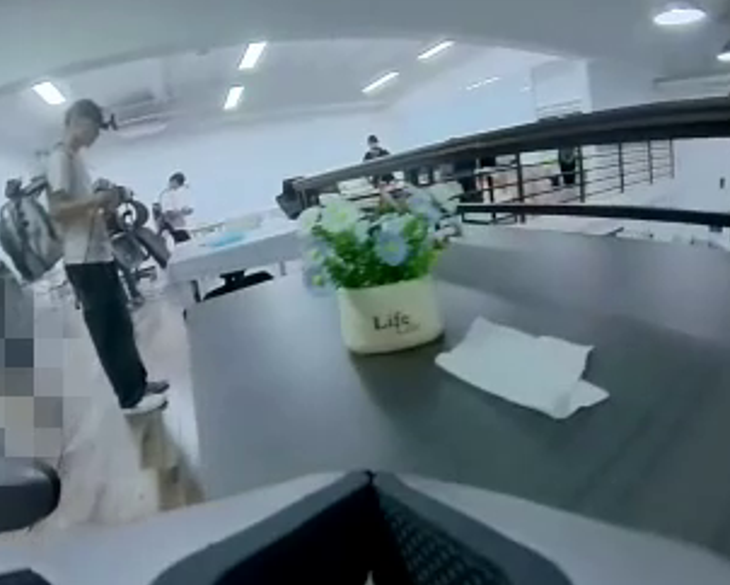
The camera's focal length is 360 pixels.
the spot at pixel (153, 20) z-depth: 176.3 cm
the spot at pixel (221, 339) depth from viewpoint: 48.6 cm
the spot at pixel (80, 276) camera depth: 149.2 cm
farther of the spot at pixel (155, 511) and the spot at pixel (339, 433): The spot at pixel (155, 511)
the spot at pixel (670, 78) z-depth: 391.1 cm
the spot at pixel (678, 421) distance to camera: 15.9 cm
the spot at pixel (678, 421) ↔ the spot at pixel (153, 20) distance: 279.2 cm
